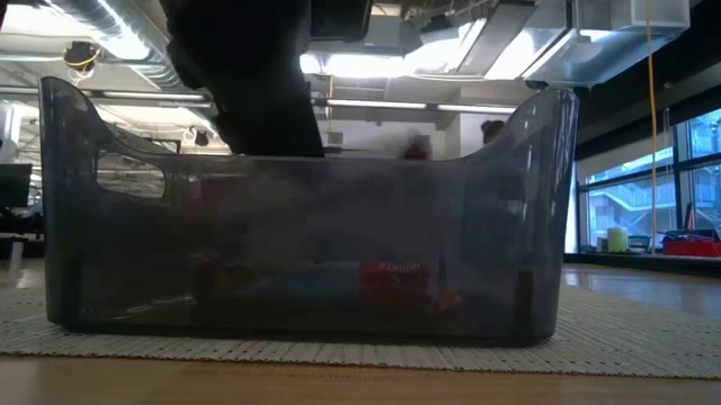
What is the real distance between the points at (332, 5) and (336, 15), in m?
0.008
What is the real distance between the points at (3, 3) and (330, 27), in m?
0.379
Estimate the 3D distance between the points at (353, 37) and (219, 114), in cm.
10.0
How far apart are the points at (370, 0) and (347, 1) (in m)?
0.013
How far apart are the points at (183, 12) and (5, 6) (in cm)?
35.5
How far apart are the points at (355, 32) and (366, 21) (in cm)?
1.1
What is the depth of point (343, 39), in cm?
23.1
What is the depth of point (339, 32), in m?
0.226
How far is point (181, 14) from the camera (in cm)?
17.0
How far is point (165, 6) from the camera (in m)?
0.170
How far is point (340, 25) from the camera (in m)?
0.221
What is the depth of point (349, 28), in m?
0.224
